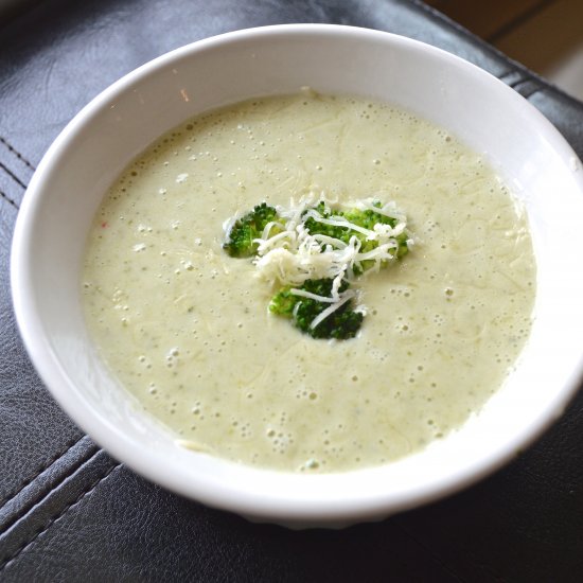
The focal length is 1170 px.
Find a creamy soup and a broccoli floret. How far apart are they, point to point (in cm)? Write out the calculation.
Creamy soup: at (254, 351), depth: about 33.3 cm
Broccoli floret: at (349, 233), depth: about 35.0 cm
Difference across the image: about 4.4 cm
Depth difference = 35.0 - 33.3 = 1.7 cm
Straight-line distance = sqrt(difference across the image^2 + depth difference^2) = sqrt(4.4^2 + 1.7^2) = 4.7 cm
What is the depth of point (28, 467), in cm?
34.6
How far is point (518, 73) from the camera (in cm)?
44.3
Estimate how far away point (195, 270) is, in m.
0.350
